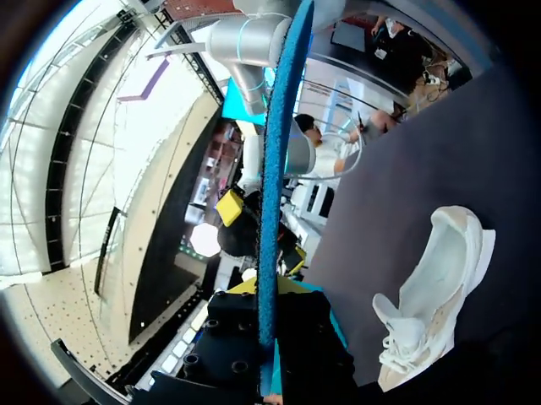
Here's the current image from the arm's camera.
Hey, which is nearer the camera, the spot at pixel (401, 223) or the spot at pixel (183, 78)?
the spot at pixel (401, 223)
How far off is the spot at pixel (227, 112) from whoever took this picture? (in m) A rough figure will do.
1.5 metres
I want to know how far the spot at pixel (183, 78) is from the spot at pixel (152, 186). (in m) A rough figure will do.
3.3 metres
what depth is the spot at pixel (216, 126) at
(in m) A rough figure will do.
6.1 metres
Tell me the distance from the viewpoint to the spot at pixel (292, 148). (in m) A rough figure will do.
0.4 metres
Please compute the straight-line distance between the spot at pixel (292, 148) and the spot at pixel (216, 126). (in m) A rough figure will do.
6.7 metres
